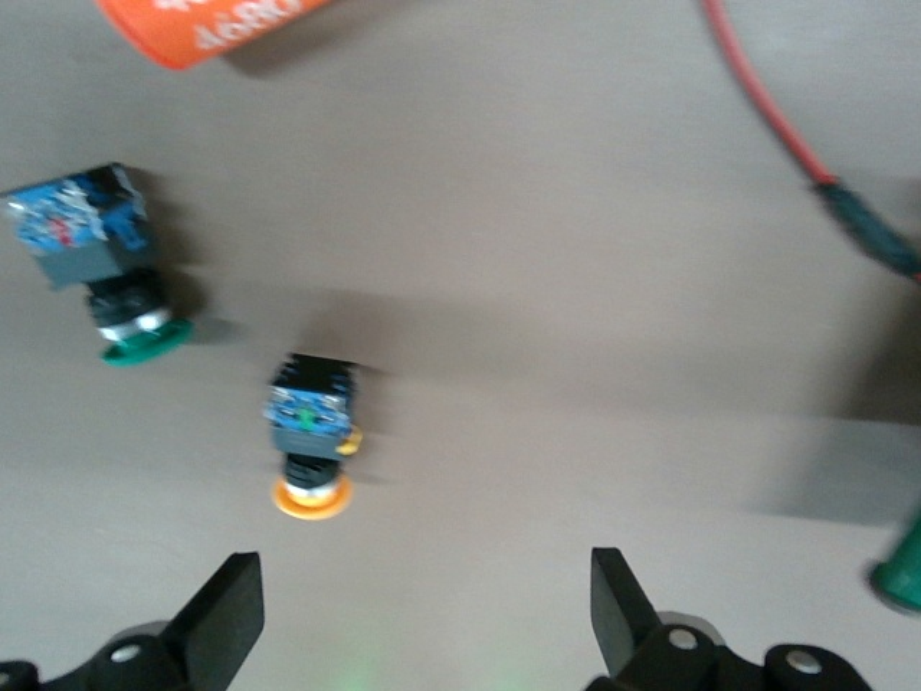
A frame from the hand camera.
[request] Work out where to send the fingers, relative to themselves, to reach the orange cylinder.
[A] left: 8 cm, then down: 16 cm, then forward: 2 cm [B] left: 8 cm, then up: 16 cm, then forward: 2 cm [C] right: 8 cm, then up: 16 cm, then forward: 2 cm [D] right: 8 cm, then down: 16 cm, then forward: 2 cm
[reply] [B] left: 8 cm, then up: 16 cm, then forward: 2 cm
